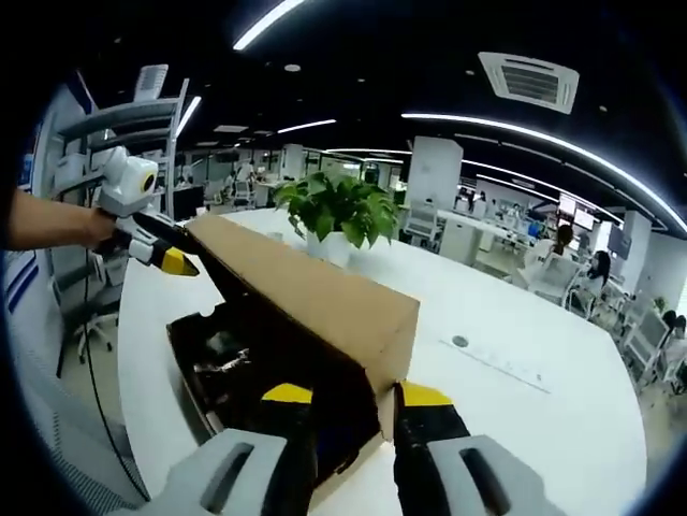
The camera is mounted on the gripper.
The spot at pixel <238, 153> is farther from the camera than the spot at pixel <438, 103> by 2.5 meters.
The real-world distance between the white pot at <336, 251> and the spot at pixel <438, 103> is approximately 3.8 meters.
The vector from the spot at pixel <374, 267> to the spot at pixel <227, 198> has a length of 5.2 meters.
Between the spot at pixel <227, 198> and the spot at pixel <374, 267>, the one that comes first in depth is the spot at pixel <374, 267>.
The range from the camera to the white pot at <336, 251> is 0.7 meters.
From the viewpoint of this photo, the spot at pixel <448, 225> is 2.9 meters away.
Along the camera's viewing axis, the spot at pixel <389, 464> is 0.2 meters out.
